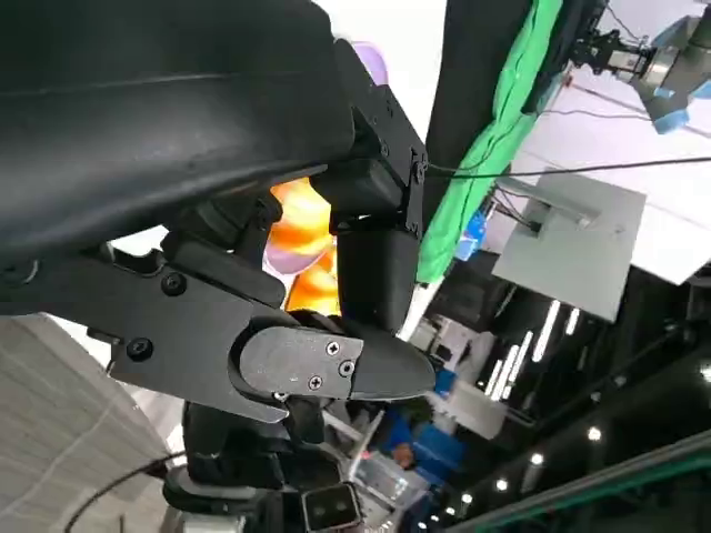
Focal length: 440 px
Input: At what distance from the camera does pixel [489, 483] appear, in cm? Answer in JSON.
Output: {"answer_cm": 435}
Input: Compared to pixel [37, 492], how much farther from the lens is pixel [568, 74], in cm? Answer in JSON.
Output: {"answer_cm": 19}
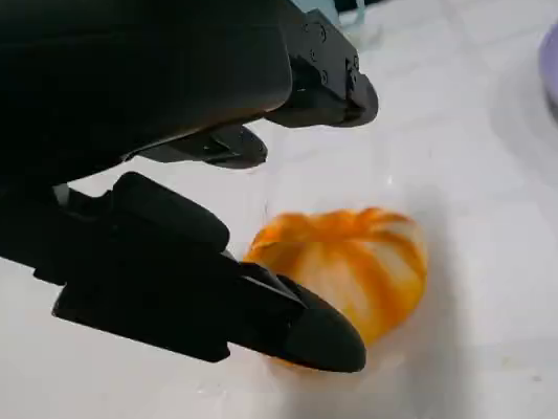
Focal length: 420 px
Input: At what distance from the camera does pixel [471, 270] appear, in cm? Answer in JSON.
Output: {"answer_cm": 21}
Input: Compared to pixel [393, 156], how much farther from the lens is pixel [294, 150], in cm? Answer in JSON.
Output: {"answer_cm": 6}
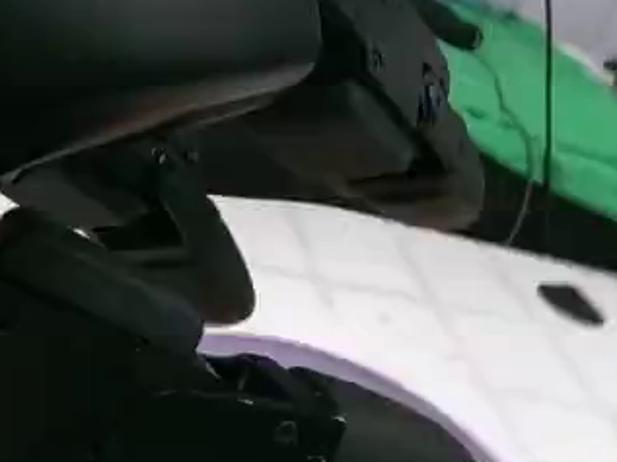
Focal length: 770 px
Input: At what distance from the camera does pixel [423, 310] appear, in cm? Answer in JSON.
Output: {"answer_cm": 50}
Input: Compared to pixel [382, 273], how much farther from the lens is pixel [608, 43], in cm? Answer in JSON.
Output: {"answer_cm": 129}
